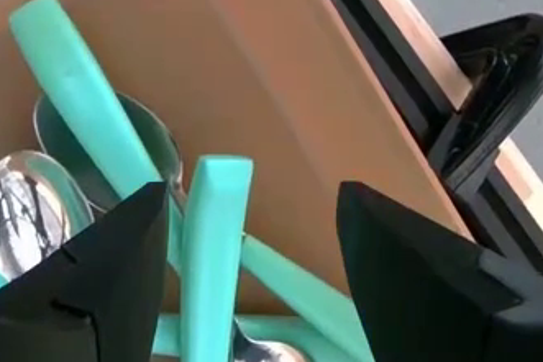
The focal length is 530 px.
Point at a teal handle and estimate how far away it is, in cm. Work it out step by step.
Position in the image: (214, 271)
Edges: (181, 283), (237, 289)
Size in pixels = sqrt((237 - 181)**2 + (289 - 283)**2) = 56 px
Physical size ~ 1.9 cm
Distance from the camera = focal length * physical size / size in pixels = 530 * 1.9 / 56 = 18.0 cm
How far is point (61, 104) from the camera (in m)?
0.174
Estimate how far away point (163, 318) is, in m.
0.185
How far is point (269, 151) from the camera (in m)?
0.207
